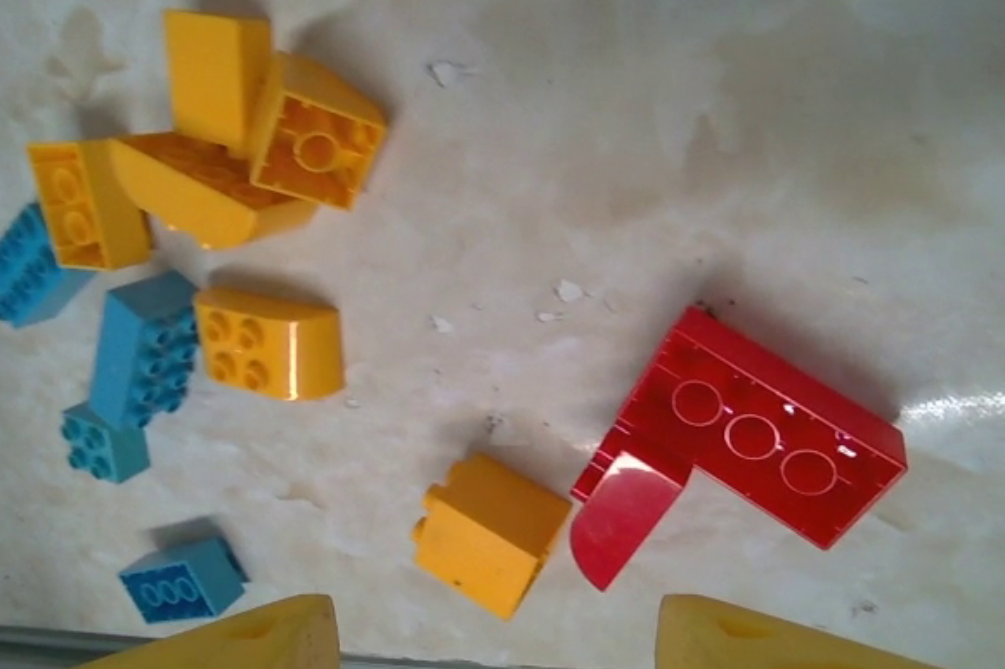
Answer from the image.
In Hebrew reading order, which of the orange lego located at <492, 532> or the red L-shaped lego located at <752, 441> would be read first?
The red L-shaped lego
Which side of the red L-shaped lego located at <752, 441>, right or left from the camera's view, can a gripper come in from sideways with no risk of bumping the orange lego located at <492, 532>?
Right
